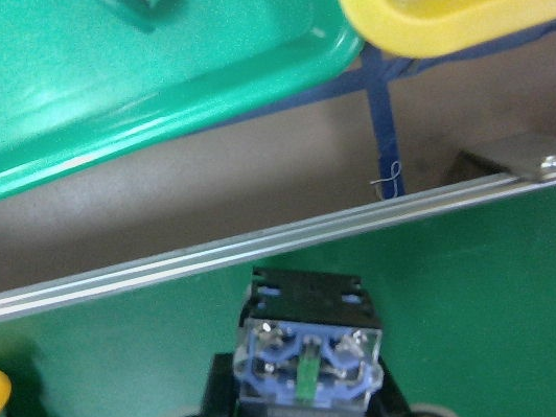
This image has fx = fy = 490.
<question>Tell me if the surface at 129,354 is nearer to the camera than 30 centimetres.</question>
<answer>yes</answer>
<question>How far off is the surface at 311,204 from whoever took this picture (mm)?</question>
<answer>Looks like 246 millimetres.</answer>
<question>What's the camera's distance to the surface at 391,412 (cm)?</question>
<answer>Roughly 12.2 centimetres from the viewpoint.</answer>
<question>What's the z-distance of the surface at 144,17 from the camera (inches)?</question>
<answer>8.3 inches, roughly.</answer>
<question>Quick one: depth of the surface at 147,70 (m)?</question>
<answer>It's roughly 0.225 metres from the lens.</answer>
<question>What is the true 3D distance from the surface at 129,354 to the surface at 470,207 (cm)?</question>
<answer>~14.3 centimetres</answer>
